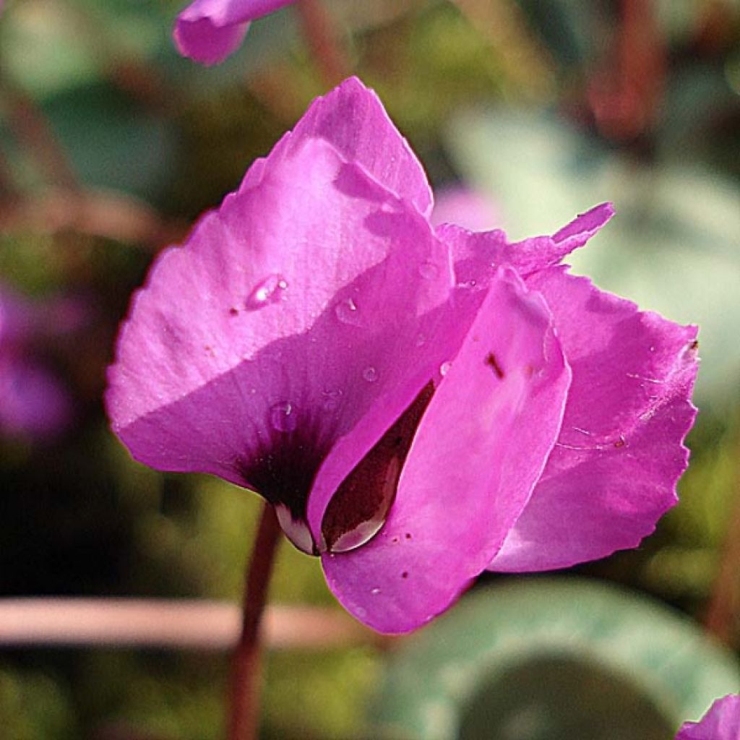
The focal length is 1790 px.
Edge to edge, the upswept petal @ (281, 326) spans 0.013 m.
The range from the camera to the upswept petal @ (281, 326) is 0.062 m.
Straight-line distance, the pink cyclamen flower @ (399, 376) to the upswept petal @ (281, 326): 0.004 m.
